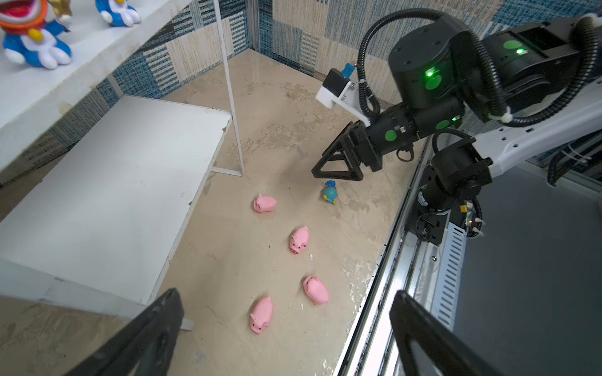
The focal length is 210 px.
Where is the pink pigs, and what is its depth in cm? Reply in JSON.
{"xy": [300, 239], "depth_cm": 39.3}
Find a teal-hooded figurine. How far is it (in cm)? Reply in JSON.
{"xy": [331, 192], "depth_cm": 45.7}
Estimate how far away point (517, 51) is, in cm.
22.2
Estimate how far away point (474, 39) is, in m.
0.21
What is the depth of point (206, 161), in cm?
30.3
